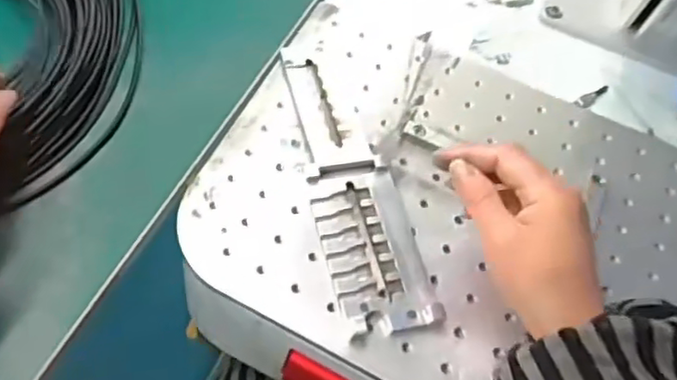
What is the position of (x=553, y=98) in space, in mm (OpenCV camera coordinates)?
(167, -73, 533)

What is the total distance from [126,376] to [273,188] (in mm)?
237

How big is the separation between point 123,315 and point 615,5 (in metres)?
0.50

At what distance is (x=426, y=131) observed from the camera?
48.1 centimetres

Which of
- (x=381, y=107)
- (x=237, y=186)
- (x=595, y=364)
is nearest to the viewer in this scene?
(x=595, y=364)

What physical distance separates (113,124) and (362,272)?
0.21m

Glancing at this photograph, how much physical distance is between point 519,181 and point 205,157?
0.678ft

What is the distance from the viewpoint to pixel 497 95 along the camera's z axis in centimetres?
51.9

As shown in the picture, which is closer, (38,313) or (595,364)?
(595,364)

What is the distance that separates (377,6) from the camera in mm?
556

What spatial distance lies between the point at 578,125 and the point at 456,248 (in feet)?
0.51

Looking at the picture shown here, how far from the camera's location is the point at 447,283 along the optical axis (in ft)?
1.40

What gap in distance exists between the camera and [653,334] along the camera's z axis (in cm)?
33.3

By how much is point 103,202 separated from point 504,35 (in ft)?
1.18

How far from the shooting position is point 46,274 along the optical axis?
0.39m

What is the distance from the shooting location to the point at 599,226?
47.3 centimetres

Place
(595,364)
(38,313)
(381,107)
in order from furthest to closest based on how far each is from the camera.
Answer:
(381,107) → (38,313) → (595,364)

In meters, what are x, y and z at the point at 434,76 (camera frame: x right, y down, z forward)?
(0.074, -0.089, 0.515)

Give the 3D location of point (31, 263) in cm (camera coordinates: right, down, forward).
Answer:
(-19.6, 4.7, 38.6)

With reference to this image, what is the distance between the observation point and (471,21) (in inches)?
22.23

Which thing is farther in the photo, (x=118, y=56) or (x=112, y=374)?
(x=112, y=374)

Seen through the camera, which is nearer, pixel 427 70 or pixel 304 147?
pixel 304 147

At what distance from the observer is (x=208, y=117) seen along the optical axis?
1.601 ft
